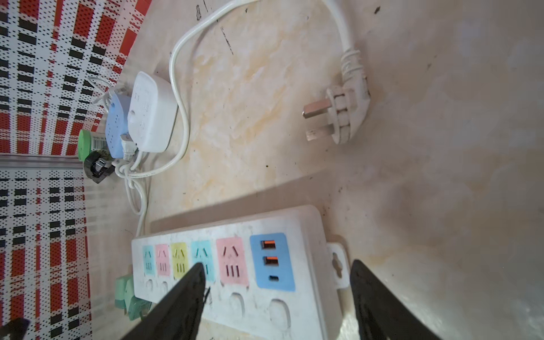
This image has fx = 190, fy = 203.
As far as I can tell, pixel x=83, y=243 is 25.6 inches from the camera.
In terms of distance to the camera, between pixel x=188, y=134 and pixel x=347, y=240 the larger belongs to pixel x=188, y=134.
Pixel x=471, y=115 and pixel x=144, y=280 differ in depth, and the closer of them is pixel x=471, y=115.
